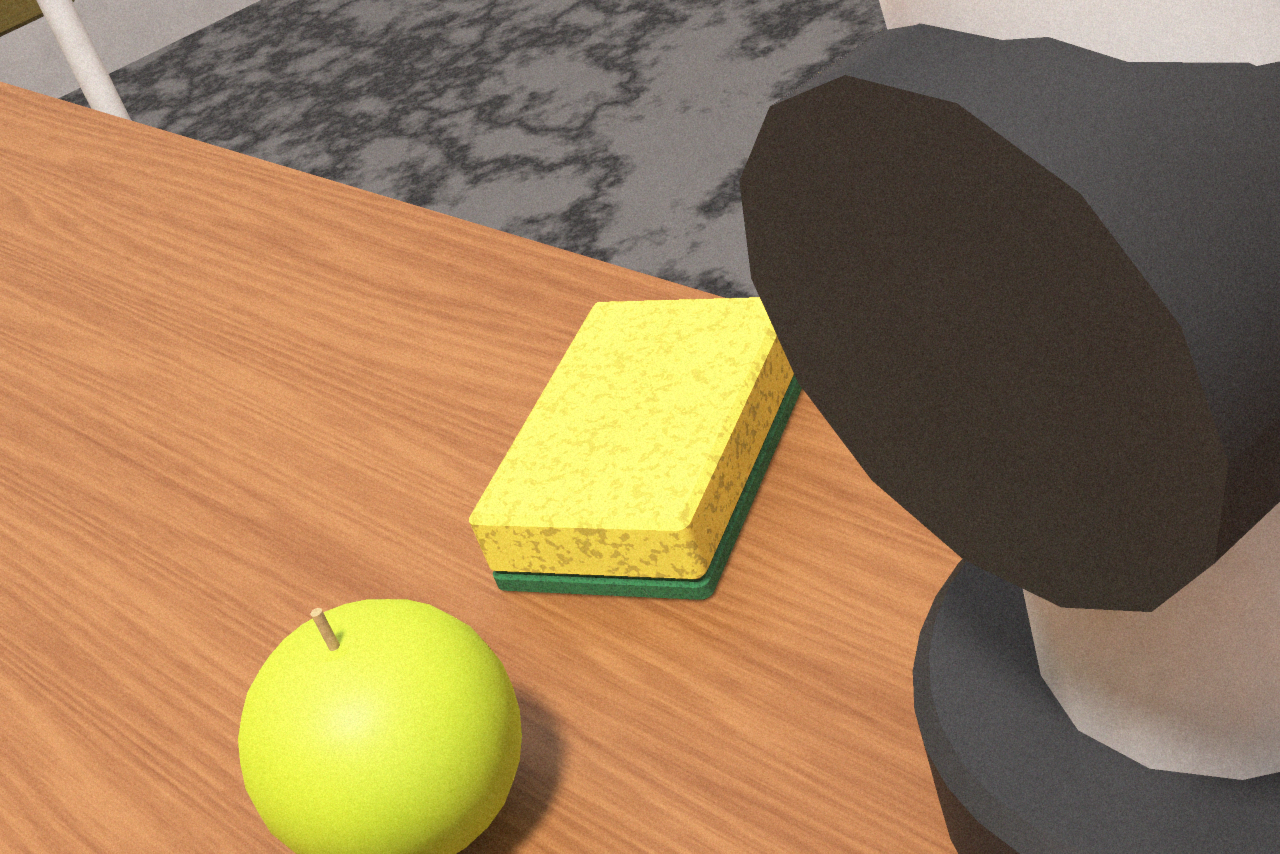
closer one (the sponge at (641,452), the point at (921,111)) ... The point at (921,111)
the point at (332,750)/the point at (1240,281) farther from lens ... The point at (332,750)
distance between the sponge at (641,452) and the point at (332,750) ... 123 mm
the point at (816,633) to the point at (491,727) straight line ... 86 mm
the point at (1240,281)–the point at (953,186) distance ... 40 mm
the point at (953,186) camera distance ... 252 mm
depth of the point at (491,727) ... 388 mm
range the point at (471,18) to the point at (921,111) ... 2937 mm
